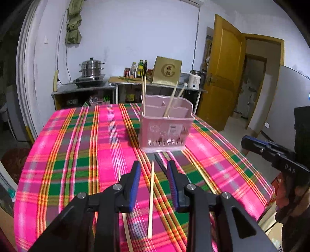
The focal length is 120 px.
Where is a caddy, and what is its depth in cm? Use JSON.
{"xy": [167, 128], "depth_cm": 31.5}
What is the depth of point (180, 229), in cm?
16.7
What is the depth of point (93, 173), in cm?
25.0
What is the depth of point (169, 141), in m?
0.35
